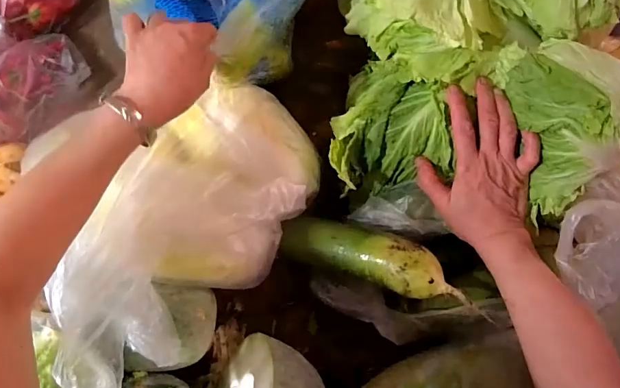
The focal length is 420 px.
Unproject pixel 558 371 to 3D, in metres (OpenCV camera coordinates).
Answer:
(0.209, 0.141, 0.278)

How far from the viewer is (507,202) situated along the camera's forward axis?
394 millimetres

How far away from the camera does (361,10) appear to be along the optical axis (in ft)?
1.603

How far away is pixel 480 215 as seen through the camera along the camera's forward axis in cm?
39.5

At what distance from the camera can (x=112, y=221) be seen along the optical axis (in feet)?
1.193

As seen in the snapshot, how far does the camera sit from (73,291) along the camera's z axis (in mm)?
322

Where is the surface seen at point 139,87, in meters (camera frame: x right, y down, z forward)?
(-0.139, -0.089, 0.320)

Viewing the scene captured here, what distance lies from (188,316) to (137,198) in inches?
5.17

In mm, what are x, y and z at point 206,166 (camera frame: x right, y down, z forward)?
(-101, -27, 407)

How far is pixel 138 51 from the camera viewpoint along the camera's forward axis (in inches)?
13.32

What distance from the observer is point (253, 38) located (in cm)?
44.5

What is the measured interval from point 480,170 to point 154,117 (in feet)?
1.009

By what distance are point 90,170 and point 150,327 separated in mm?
157

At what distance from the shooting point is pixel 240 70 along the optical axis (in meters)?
0.450

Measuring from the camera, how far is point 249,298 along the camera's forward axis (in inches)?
19.17
